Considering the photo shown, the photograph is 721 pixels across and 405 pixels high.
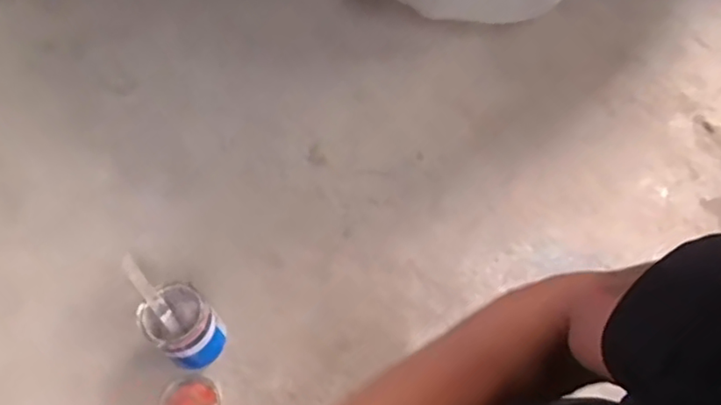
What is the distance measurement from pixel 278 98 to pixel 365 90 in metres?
0.32

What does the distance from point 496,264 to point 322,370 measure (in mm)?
543

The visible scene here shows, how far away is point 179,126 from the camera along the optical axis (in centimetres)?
199.6

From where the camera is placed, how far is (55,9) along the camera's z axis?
218.4 centimetres

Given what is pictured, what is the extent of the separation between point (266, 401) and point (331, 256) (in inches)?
15.75

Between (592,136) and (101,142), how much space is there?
158.0 cm

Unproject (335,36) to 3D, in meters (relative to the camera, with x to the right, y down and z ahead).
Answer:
(-0.085, -0.563, 2.002)

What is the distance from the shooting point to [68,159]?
6.443 ft

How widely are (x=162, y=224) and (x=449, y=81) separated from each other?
103.7 cm

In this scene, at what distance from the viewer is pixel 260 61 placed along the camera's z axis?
203.7 cm

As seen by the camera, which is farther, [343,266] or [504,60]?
[504,60]

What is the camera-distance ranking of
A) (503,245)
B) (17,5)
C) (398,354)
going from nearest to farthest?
(398,354)
(503,245)
(17,5)

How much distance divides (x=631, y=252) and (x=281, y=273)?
91.1 centimetres

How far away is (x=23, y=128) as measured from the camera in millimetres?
1971

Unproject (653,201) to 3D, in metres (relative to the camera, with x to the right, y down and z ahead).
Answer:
(0.809, -0.004, 1.633)

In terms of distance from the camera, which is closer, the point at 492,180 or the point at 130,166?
the point at 492,180

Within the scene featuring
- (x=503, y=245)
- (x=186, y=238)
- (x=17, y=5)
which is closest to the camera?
(x=503, y=245)

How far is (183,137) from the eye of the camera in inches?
78.62

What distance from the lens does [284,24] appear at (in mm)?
2091

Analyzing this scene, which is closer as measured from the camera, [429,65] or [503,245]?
[503,245]

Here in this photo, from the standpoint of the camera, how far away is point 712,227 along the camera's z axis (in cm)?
153.5

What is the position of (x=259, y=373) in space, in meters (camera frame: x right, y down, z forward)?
(-0.255, 0.429, 1.485)

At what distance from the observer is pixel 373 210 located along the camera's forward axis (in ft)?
5.74
